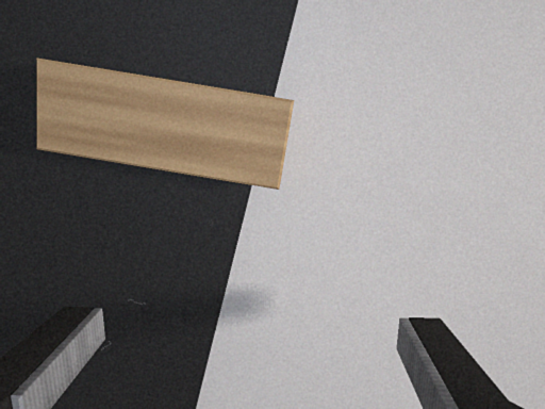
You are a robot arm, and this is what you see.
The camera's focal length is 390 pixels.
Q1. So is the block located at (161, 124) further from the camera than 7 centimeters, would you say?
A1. yes

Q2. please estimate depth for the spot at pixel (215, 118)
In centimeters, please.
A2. Around 11.2 centimeters.

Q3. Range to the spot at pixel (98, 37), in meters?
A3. Roughly 0.122 meters from the viewpoint.

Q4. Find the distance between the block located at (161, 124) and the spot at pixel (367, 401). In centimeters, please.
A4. Around 12.8 centimeters, point to point.

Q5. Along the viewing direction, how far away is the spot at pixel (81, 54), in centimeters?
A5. The depth is 12.3 centimeters.

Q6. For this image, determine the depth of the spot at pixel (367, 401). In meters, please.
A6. That's 0.152 meters.

